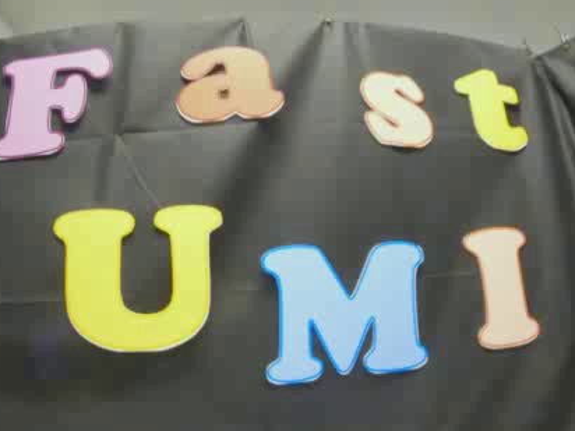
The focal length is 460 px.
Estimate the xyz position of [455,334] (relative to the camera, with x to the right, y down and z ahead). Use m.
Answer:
(0.395, 0.287, 0.941)

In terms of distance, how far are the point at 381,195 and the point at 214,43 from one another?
2.081 ft

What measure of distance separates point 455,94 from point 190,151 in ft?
2.571

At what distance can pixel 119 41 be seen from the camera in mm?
1101

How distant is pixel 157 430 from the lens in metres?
0.758

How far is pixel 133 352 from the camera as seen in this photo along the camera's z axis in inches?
31.46

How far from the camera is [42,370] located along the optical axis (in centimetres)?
73.8

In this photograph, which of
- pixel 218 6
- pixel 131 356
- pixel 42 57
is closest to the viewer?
pixel 131 356

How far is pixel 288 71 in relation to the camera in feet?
3.676

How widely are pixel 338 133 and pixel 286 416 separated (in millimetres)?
740

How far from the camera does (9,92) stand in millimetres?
965

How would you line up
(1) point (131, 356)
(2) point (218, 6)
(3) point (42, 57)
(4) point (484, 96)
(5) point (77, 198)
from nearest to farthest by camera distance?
(1) point (131, 356) < (5) point (77, 198) < (3) point (42, 57) < (4) point (484, 96) < (2) point (218, 6)

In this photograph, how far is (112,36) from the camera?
110.6 cm

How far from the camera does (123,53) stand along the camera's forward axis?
1.082 metres

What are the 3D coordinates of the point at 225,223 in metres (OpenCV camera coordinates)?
(-0.131, 0.020, 0.943)

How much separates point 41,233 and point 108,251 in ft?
0.524

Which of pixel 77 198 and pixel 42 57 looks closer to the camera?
pixel 77 198

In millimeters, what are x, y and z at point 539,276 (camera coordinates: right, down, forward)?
(659, 146, 1017)

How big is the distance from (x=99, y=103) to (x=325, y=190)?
0.594 metres

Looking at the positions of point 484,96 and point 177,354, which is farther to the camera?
point 484,96

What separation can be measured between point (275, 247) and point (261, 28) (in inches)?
28.63

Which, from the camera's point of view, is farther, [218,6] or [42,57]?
[218,6]

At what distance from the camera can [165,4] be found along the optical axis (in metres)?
2.486
